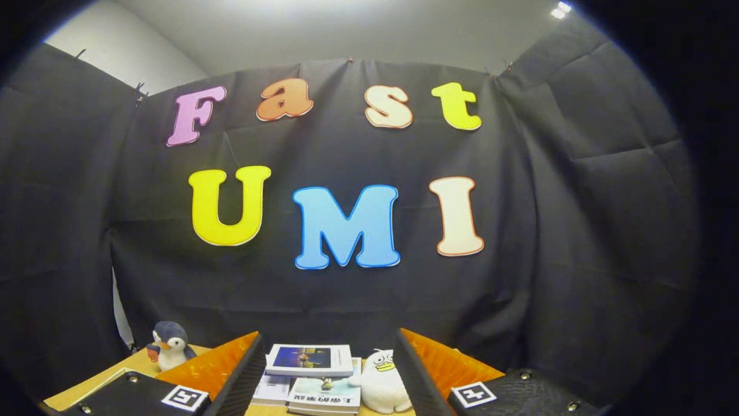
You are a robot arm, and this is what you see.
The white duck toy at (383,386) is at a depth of 0.44 m.
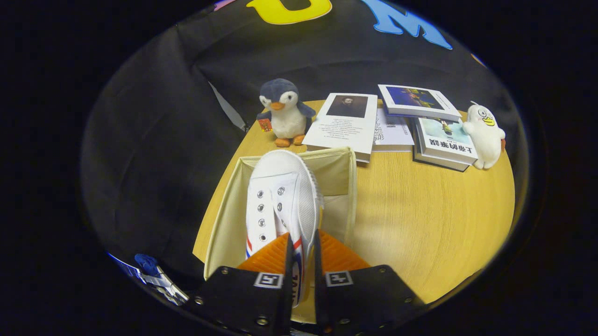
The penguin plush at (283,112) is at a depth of 0.38 m.
